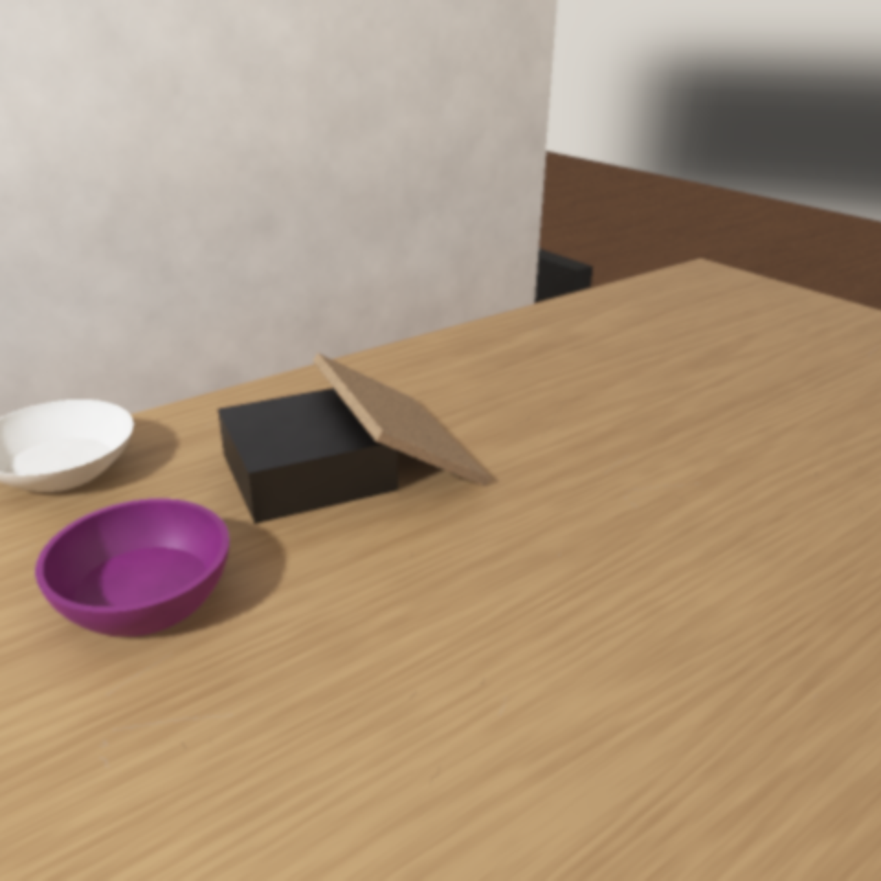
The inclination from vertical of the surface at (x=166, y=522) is 22 deg.
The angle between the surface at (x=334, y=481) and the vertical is 0 deg.
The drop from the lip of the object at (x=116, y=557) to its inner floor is 0.028 m.
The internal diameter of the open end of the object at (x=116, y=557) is 0.103 m.
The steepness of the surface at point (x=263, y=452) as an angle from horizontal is 0 deg.
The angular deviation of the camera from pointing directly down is 60 deg.
